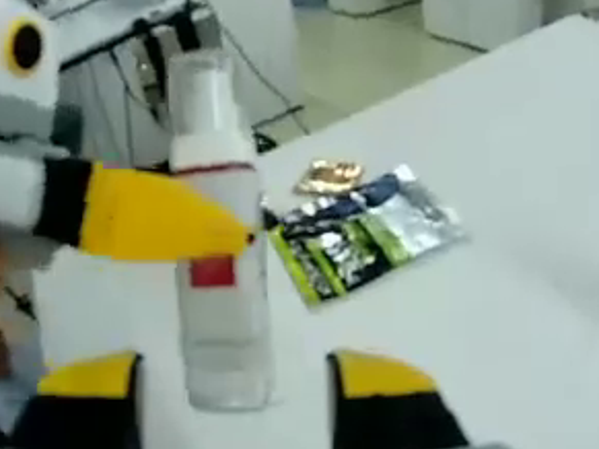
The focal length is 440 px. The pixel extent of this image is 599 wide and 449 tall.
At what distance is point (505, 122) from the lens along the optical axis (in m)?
0.49

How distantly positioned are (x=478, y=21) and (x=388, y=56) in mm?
670

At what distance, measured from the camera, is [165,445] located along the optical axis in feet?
0.81

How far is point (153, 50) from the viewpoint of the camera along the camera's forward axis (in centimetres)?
137.7

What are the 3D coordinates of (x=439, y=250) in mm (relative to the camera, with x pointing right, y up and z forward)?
(118, -24, 351)

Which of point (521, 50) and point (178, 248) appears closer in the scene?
point (178, 248)

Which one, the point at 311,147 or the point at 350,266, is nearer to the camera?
the point at 350,266

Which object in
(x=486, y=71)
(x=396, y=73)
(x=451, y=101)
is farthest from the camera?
(x=396, y=73)

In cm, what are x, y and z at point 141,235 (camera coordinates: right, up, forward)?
(-4.0, -0.4, 10.6)

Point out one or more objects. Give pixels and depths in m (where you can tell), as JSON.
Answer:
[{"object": "bottle", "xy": [221, 262]}, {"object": "tabletop", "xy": [565, 355], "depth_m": 0.253}, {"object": "sachet", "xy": [369, 227], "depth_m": 0.381}, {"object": "gold packet", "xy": [330, 176], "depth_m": 0.449}]

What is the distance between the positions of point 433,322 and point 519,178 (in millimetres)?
201

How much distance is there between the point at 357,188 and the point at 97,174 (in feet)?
1.13

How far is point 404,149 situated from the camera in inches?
18.59

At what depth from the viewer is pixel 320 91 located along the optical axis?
2.39 meters

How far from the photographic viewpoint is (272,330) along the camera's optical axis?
0.32 m

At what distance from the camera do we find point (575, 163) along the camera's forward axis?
1.324 feet

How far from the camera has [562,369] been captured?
9.65 inches

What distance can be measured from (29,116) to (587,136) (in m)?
0.55
